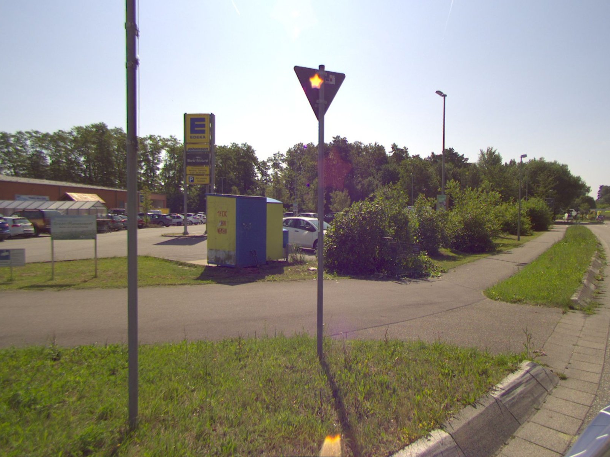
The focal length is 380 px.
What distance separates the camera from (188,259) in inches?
531

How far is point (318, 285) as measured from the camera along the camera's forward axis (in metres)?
9.05

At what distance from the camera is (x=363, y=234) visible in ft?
37.4

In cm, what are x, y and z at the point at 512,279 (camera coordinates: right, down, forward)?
(522, 124, 949)

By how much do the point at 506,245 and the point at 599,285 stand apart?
48.0ft

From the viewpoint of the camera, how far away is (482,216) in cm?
2057

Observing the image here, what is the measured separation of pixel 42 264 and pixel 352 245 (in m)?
9.47

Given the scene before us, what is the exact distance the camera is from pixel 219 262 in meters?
11.4

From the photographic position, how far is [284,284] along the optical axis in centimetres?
912

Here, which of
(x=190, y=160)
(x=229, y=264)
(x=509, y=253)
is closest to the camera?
(x=229, y=264)

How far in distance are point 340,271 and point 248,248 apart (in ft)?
9.37

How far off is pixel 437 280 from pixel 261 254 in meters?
5.13

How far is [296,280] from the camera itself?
9.75 m

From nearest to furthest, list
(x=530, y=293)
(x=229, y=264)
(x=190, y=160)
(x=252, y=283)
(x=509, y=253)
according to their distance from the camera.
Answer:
(x=530, y=293)
(x=252, y=283)
(x=229, y=264)
(x=509, y=253)
(x=190, y=160)

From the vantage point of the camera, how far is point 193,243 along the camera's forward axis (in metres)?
19.9

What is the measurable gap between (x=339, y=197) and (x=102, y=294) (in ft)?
155

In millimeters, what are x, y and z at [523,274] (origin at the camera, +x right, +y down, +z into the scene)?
(5741, 1160, 9895)

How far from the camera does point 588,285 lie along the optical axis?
7.93 metres

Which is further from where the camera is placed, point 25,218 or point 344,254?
point 25,218

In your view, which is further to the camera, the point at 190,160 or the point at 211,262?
the point at 190,160

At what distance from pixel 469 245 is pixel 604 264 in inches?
300

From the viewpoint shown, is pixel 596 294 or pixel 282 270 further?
pixel 282 270

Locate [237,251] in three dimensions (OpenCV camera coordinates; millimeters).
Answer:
(-1950, 629, 10944)
